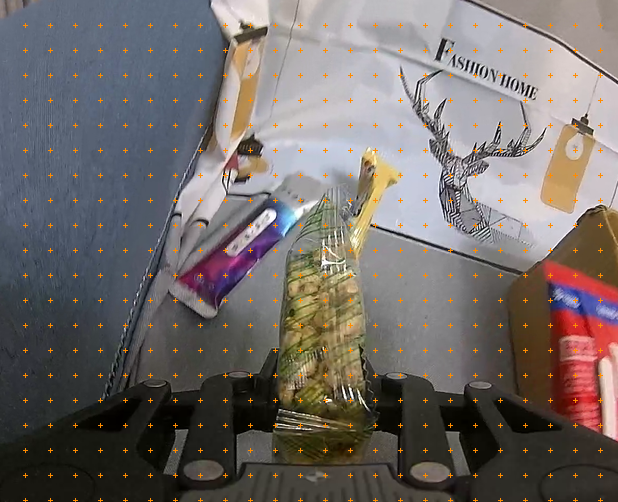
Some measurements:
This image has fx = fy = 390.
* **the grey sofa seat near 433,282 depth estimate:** 31.4 centimetres
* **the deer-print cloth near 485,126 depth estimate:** 39.8 centimetres
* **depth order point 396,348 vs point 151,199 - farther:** point 396,348
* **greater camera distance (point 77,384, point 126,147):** point 126,147
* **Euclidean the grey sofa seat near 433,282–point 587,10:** 38.9 centimetres
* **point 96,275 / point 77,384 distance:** 4.8 centimetres
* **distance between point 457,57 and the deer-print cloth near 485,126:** 8.6 centimetres
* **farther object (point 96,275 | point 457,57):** point 457,57
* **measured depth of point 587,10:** 30.2 centimetres
